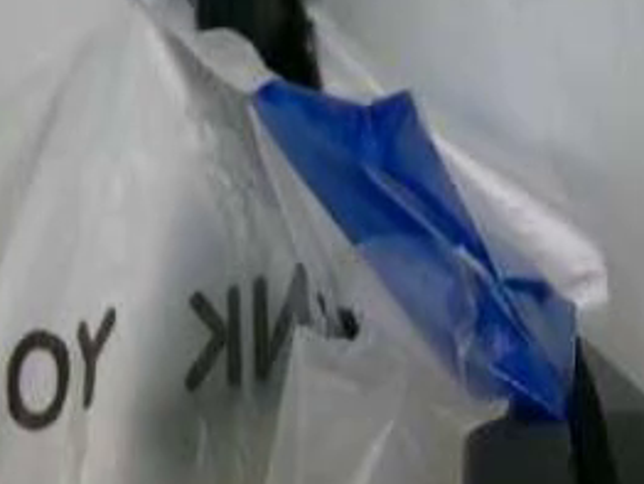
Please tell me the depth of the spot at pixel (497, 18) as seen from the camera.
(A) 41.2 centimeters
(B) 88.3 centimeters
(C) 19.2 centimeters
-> (A)
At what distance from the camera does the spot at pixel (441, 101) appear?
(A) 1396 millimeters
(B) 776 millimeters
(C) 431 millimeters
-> (C)
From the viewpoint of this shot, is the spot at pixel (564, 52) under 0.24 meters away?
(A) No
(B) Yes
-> (A)
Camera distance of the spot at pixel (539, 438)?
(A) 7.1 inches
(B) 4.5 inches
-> (B)
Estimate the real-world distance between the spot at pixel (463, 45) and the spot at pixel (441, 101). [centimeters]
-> 2.5 centimeters
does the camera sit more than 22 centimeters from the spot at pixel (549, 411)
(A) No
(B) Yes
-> (A)
